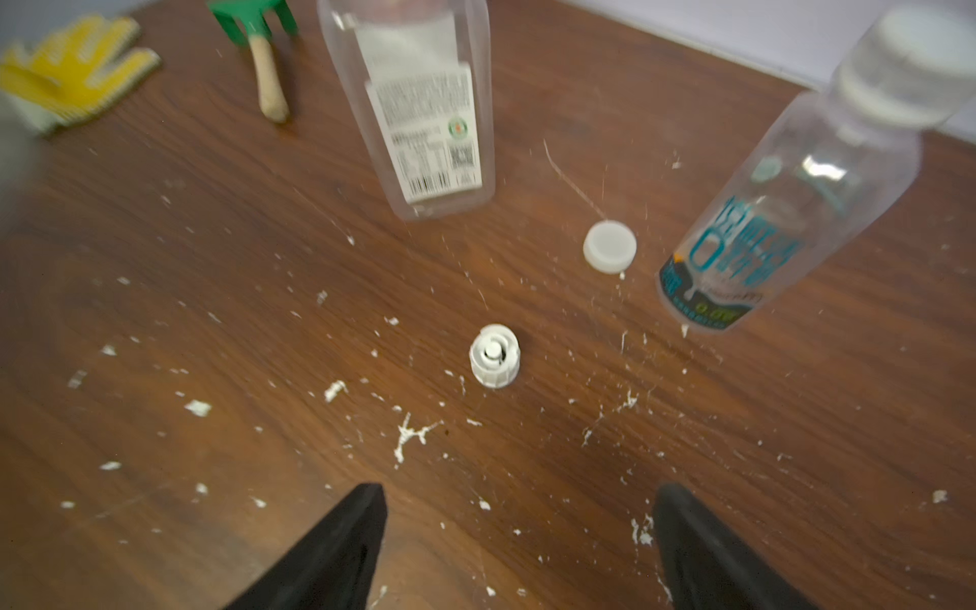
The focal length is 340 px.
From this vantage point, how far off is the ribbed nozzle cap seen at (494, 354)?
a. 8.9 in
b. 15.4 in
a. 8.9 in
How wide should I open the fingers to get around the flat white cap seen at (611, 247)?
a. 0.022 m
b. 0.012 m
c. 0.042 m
c. 0.042 m
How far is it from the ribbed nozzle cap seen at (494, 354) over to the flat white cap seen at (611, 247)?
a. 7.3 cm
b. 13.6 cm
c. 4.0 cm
b. 13.6 cm
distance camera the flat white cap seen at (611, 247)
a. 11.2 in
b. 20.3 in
a. 11.2 in
